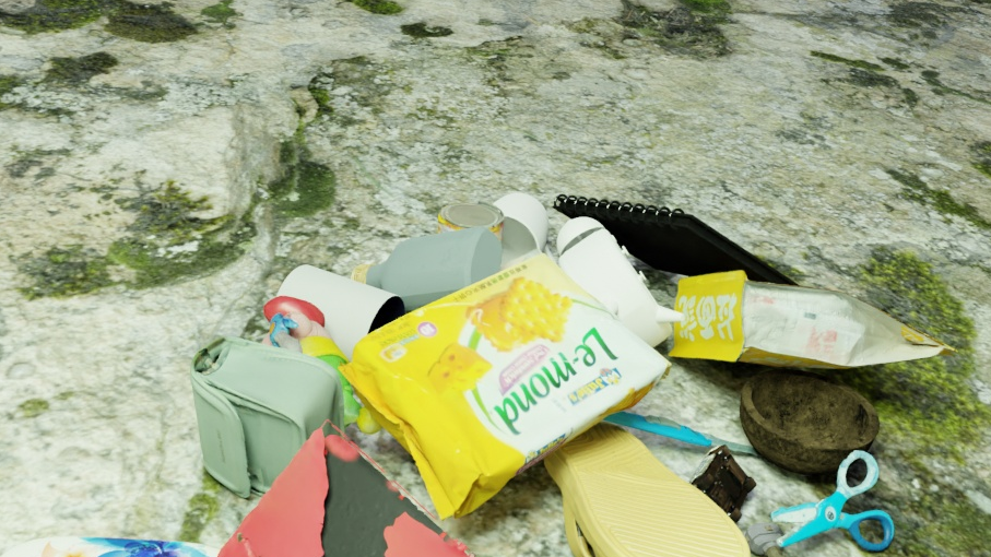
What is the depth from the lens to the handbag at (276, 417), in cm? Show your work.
Edges: (247, 339), (247, 497)
Actual span parallel to the image plane: about 12.2 cm
Span in pixels = 497 - 339 = 158 px
Focal length: about 1000 px
Distance = focal length * actual span / span in pixels = 1000 * 12.2 / 158 = 77.2 cm
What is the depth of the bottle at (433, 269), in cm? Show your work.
Edges: (374, 286), (493, 233)
Actual span parallel to the image plane: about 12.7 cm
Span in pixels = sqrt((493 - 374)^2 + (286 - 233)^2) = 130 px
Distance = focal length * actual span / span in pixels = 1000 * 12.7 / 130 = 97.7 cm
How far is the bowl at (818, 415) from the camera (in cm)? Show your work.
Edges: (741, 422), (879, 422)
Actual span parallel to the image plane: about 12.4 cm
Span in pixels = 879 - 741 = 138 px
Distance = focal length * actual span / span in pixels = 1000 * 12.4 / 138 = 89.9 cm
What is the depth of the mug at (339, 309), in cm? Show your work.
Edges: (301, 265), (372, 331)
Actual span parallel to the image plane: about 9.2 cm
Span in pixels = sqrt((372 - 301)^2 + (331 - 265)^2) = 97 px
Distance = focal length * actual span / span in pixels = 1000 * 9.2 / 97 = 94.8 cm
